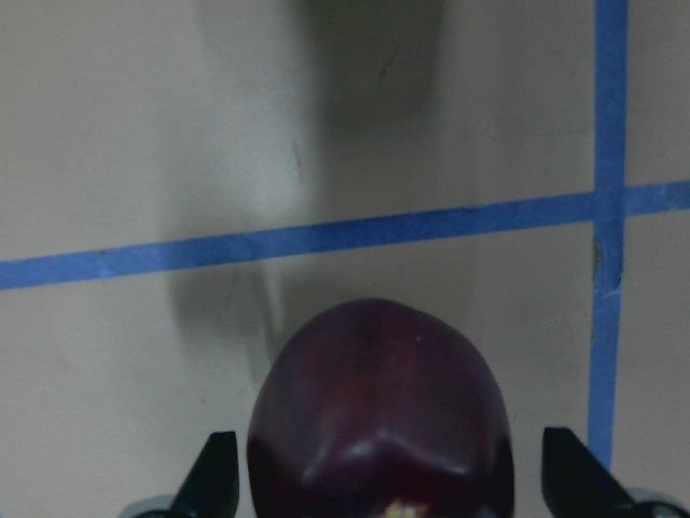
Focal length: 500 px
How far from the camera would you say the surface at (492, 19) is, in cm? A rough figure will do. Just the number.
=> 15
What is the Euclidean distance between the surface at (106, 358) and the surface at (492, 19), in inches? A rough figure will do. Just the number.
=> 7
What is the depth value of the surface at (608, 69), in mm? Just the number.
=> 152
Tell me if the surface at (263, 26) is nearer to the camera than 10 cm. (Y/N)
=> N
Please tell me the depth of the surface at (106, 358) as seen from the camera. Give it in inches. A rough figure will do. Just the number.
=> 7
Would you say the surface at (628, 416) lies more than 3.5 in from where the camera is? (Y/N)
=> Y
